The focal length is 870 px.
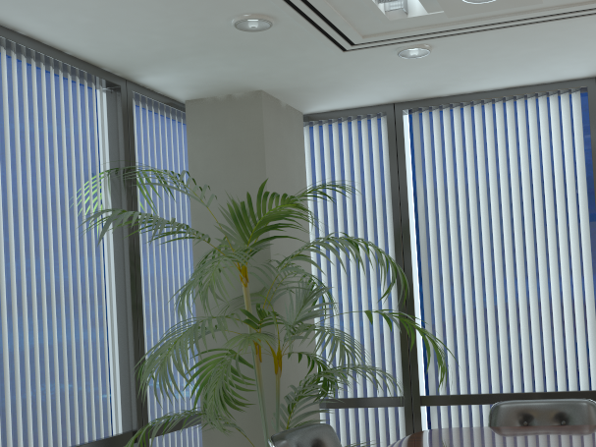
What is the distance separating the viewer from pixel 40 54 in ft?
16.5

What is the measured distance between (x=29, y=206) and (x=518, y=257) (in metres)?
3.45

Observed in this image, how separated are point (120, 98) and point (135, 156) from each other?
44 cm

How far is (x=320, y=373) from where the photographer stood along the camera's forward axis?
16.8 feet

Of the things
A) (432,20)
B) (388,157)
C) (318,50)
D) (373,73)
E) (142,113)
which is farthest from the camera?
(388,157)

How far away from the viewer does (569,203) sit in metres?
6.28

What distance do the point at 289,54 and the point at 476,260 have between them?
221cm

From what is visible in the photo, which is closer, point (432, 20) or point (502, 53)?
point (432, 20)

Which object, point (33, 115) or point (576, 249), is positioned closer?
point (33, 115)

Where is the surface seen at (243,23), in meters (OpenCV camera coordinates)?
(-0.28, -1.06, 4.74)

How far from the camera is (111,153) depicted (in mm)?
5733

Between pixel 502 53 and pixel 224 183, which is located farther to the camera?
pixel 224 183

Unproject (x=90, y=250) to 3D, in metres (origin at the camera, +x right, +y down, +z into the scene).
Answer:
(-1.28, 0.17, 5.52)

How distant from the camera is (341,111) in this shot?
6874 millimetres

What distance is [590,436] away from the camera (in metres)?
4.16

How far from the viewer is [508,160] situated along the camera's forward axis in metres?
6.51

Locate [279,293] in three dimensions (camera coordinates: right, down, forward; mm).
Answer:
(-129, 496, 6155)

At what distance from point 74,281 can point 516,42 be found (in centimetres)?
306

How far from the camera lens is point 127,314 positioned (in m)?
5.60

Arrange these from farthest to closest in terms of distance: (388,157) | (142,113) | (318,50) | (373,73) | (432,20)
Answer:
(388,157) → (142,113) → (373,73) → (318,50) → (432,20)

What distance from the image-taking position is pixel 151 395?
599 cm

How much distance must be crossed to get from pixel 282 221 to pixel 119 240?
1227 millimetres

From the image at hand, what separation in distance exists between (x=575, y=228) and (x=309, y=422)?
2.48 metres
